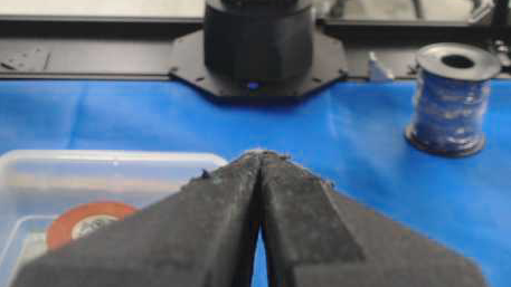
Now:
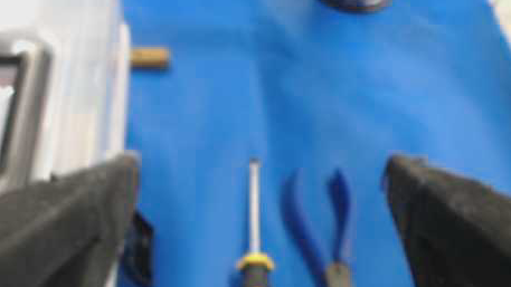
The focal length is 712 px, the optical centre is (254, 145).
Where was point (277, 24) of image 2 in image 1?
[370, 165]
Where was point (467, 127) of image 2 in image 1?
out of view
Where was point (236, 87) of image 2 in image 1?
hidden
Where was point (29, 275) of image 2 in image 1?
on the gripper
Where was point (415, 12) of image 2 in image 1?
[508, 157]
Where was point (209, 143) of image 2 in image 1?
hidden
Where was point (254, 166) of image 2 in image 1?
out of view
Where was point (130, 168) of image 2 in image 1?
moved
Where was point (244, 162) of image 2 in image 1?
hidden
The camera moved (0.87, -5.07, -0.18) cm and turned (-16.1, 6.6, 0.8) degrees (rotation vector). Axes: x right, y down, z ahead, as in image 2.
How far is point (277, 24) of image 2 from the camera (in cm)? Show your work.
In image 1: (370, 165)
Lens distortion: small
With the camera's turn undone = (370, 165) rotated by (16.1, -6.6, -0.8) degrees = (288, -39)
Parallax in y = -39 - 24 = -63 px
Pixels from centre = -39 - 145 = -184 px
Depth = (focal length * move down - pixels from centre * move ahead) / parallax = (712 * (-5.07) - (-184) * (-0.18)) / (-63) = (-3609.84 - 33.12) / (-63) = -3642.96 / (-63) = 57.8 cm
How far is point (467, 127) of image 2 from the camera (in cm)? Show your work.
In image 1: out of view, so can't triangulate
Depth by eye ≈ 52.6 cm
